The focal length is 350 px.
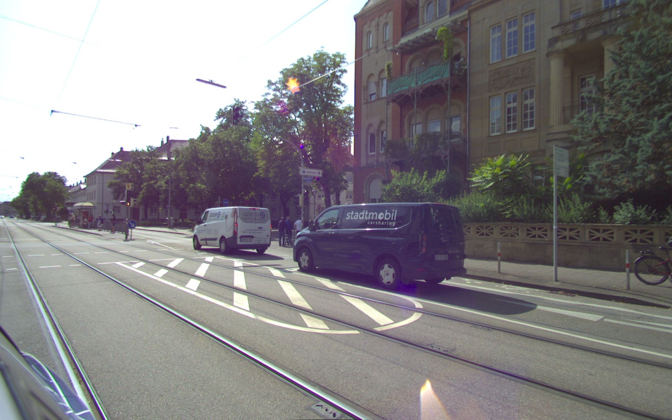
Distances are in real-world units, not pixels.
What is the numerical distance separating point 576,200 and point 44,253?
21.2 metres

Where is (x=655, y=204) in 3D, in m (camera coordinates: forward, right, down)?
(12.09, 11.25, -0.15)

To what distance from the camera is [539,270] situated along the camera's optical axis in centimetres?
1118

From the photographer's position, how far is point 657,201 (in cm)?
1228

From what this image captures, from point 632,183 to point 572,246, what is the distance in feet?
9.04

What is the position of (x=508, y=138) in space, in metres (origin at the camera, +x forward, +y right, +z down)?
(18.93, 9.63, -3.69)

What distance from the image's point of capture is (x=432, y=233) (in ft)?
23.3

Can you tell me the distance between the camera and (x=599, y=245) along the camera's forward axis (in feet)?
36.5

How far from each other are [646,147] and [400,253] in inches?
320

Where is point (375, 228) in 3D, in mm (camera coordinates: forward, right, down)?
(8185, 1034, 435)

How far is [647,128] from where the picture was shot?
1041 cm

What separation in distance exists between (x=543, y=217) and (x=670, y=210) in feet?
13.9

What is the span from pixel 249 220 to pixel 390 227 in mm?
7805

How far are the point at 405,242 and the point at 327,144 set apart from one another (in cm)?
2233

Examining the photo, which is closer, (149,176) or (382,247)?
(382,247)

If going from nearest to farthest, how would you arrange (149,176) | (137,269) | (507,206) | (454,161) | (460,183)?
1. (137,269)
2. (507,206)
3. (460,183)
4. (454,161)
5. (149,176)

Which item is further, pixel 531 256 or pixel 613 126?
pixel 531 256

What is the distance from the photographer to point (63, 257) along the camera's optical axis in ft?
44.2

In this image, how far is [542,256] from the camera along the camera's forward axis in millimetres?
12295

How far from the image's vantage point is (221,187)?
3476 centimetres

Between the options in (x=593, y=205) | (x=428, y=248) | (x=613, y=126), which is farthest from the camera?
(x=593, y=205)

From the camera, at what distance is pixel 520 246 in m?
12.8

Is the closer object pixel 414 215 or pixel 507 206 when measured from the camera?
pixel 414 215
